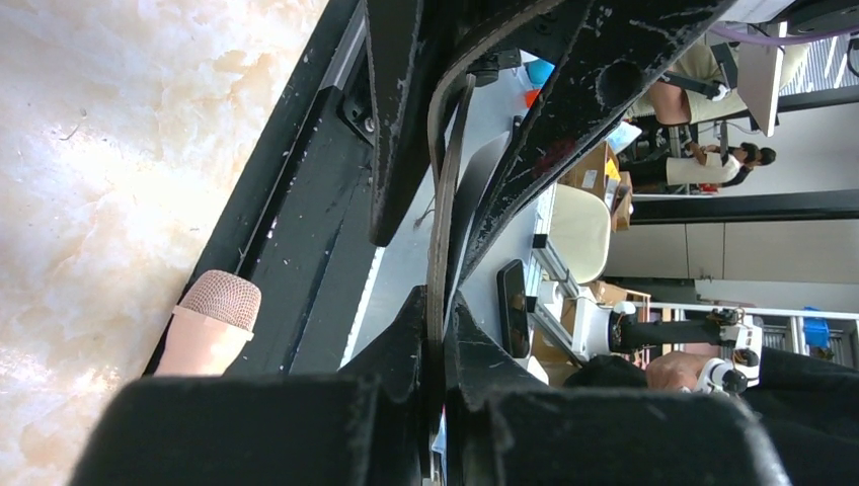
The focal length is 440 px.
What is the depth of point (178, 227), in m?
0.276
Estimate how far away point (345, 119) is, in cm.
39.5
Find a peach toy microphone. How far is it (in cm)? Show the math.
Position in the image: (210, 333)
Opposite edges: (173, 318), (247, 341)
Size in the image = √((247 − 173)² + (341 − 318)²) = 77 px
Actual size ≈ 4.5 cm
Distance = focal length × actual size ÷ size in the image = 440 × 4.5 ÷ 77 = 25.7 cm
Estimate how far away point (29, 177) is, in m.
0.214
